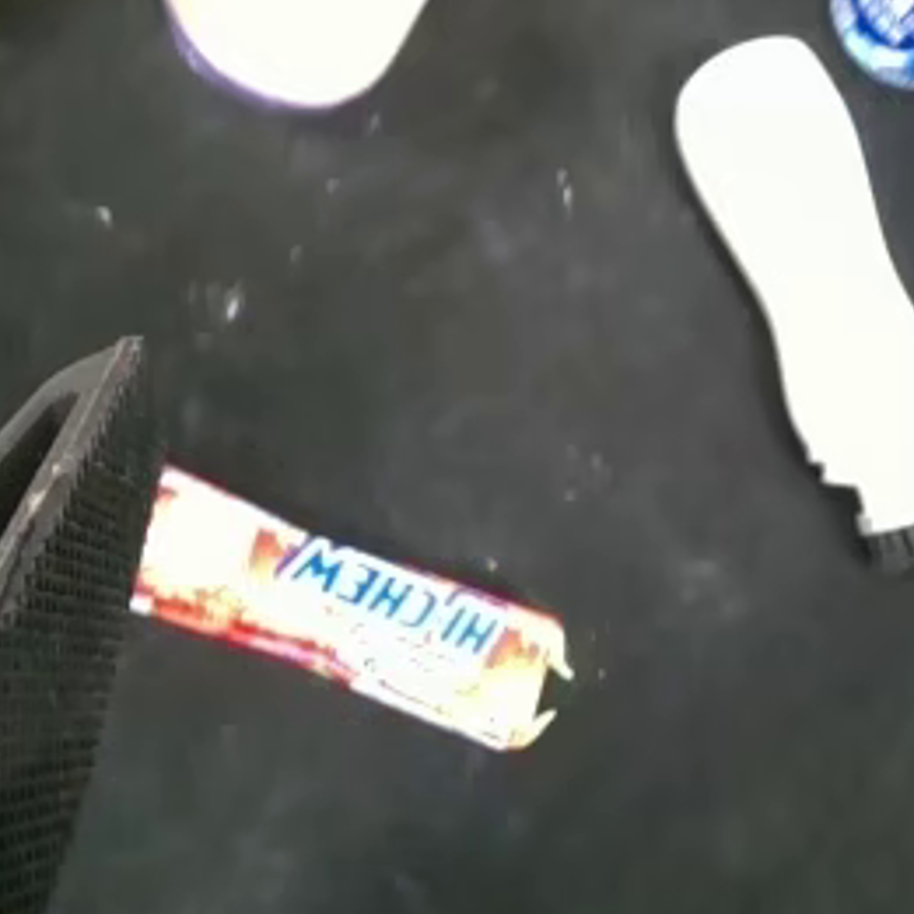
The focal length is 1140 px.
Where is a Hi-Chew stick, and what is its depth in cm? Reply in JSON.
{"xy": [351, 607], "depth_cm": 23.7}
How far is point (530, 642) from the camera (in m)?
0.251
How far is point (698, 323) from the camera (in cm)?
31.6
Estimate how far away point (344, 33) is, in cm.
26.5
